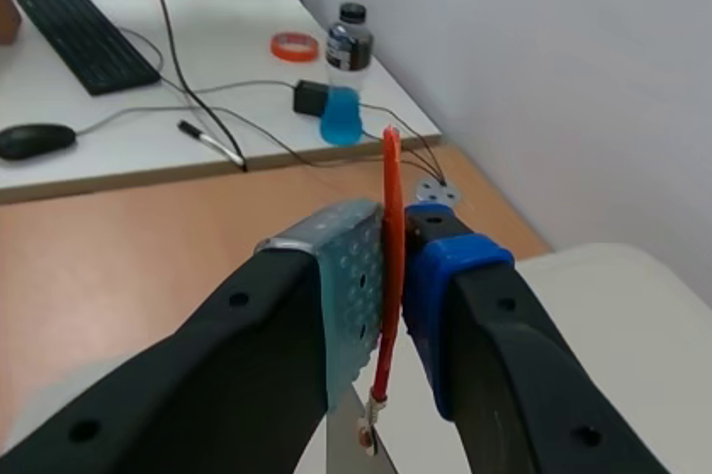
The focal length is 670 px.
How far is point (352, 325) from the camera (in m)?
0.114
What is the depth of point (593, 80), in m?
0.842
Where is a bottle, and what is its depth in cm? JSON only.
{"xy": [350, 41], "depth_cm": 97.0}
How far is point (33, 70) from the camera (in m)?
1.079
